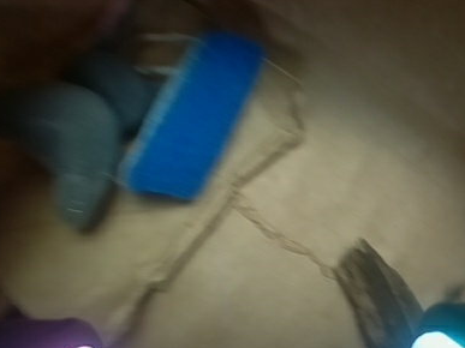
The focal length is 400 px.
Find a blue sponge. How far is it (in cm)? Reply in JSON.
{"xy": [172, 159], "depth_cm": 14.7}
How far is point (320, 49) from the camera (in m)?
0.168
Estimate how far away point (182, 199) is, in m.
0.168
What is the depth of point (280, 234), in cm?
16.7
